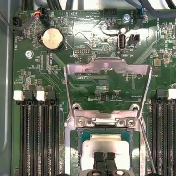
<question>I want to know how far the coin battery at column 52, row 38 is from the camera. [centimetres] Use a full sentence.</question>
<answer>The coin battery at column 52, row 38 sits 17.8 cm from the camera.</answer>
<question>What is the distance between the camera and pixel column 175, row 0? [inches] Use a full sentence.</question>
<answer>The distance from the camera to pixel column 175, row 0 is 7.5 in.</answer>
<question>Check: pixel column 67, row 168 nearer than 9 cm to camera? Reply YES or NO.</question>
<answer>NO</answer>
